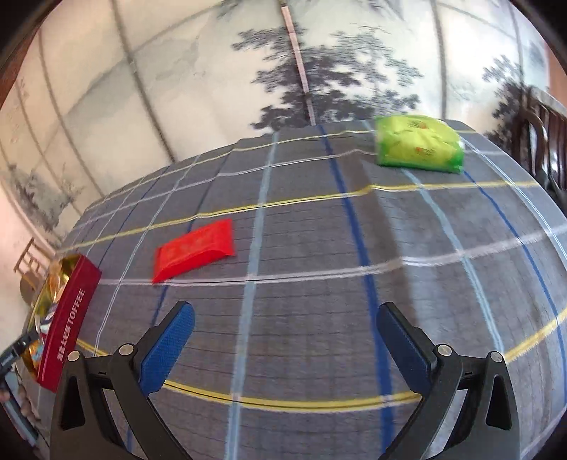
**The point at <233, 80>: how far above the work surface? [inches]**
approx. 6.0 in

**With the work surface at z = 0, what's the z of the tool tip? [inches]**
approx. 1.7 in

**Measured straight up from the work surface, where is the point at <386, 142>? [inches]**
approx. 1.5 in

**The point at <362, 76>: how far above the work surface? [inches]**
approx. 3.8 in

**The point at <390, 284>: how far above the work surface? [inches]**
approx. 0.0 in

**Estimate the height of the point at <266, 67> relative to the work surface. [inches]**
approx. 6.5 in

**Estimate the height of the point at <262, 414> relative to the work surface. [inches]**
approx. 0.0 in

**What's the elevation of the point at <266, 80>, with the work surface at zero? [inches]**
approx. 4.9 in

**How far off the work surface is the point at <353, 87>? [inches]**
approx. 2.5 in

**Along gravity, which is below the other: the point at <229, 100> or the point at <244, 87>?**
the point at <229, 100>

